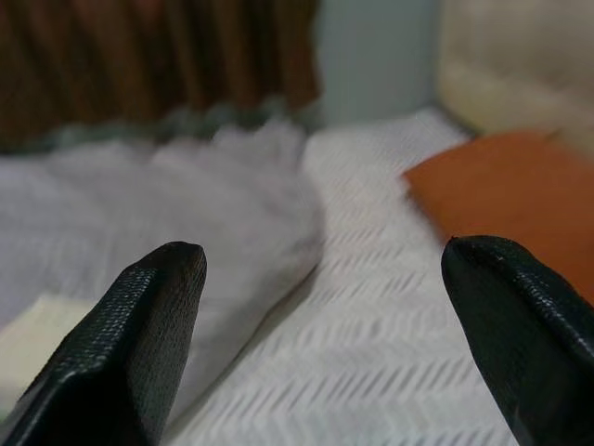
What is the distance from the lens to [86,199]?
0.860m

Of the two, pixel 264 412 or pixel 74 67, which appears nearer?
pixel 264 412

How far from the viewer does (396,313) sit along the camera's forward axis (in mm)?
472

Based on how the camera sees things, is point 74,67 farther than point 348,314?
Yes

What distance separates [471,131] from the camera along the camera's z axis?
0.900 m

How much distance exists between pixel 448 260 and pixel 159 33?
40.78 inches

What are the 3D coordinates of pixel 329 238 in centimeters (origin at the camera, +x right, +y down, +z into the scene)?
(4.8, 2.6, 64.0)

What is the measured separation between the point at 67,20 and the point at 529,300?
1197mm

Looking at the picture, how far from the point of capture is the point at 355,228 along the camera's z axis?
2.150 feet

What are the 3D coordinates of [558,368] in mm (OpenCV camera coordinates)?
(42, 24, 61)

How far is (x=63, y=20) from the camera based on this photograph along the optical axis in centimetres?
93.6

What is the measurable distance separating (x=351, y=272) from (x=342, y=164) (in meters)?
0.390

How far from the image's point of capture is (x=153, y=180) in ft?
2.939

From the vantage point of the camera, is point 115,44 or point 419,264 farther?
point 115,44

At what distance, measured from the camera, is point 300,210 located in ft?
2.259

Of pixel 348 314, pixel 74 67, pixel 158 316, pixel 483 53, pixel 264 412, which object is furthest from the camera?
pixel 74 67

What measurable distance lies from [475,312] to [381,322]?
1.302 feet

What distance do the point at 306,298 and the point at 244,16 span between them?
2.356 feet

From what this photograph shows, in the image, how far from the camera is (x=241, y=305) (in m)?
0.439

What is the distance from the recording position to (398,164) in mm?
839

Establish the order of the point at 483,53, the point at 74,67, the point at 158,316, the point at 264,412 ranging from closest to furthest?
the point at 158,316, the point at 264,412, the point at 483,53, the point at 74,67

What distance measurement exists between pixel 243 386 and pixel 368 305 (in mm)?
187

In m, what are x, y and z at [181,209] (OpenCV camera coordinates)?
(-0.245, -0.027, 0.773)
